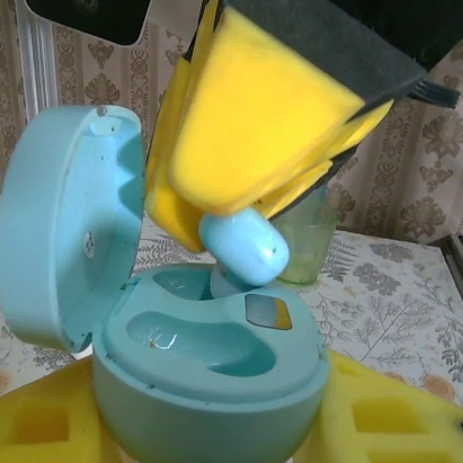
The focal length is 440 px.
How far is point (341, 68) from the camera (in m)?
0.092
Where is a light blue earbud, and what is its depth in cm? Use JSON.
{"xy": [245, 248], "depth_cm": 9.0}
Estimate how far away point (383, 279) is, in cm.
56.4
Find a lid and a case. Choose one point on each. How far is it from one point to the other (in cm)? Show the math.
Lid: at (61, 241), depth ≈ 6.6 cm
Case: at (204, 397), depth ≈ 5.7 cm
Offset across the image ≈ 2.9 cm
Depth offset = 6.6 − 5.7 = 0.9 cm
Distance = √(offset across the image² + depth offset²) = √(2.9² + 0.9²) = 3.0 cm
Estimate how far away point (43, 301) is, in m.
0.061
